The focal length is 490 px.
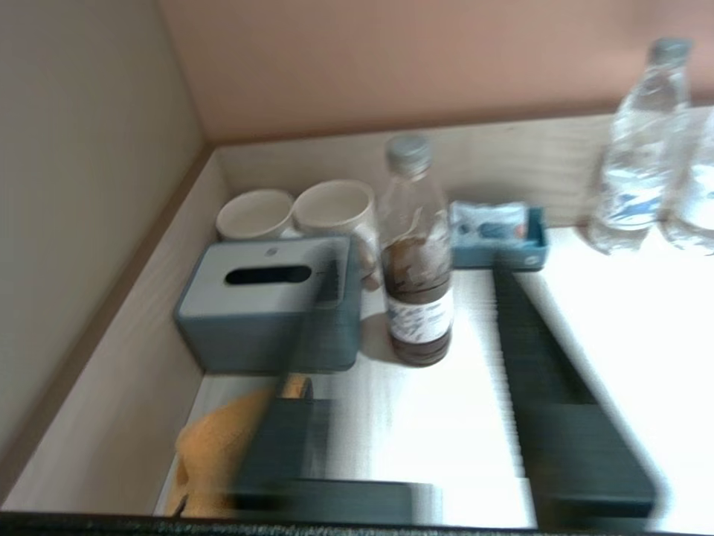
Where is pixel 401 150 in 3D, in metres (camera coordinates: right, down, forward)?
(0.032, -0.083, 0.344)

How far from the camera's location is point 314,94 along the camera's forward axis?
1.755 ft

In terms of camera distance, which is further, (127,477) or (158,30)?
(158,30)

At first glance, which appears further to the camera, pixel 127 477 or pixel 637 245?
pixel 637 245

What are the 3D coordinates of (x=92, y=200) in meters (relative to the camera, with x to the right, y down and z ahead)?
(-0.204, -0.052, 0.380)

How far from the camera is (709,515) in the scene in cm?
35.0

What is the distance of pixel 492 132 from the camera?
535 mm

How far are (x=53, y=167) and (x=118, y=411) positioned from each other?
0.186 metres

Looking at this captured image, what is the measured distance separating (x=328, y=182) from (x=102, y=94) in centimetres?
26.2

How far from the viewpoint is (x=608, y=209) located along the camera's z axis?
1.756 ft

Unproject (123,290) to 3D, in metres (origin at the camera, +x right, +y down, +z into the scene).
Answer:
(-0.190, 0.018, 0.399)

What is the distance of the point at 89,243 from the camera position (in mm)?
375

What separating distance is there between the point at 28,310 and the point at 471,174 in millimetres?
453

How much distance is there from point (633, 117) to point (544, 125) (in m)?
0.088

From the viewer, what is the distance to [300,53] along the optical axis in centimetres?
50.6

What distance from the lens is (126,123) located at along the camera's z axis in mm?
423

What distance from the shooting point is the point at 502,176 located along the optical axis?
57.0 cm

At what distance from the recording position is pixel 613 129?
19.62 inches

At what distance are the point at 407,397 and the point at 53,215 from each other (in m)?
0.327

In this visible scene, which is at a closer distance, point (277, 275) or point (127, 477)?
point (127, 477)

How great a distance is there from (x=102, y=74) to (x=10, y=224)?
0.156m
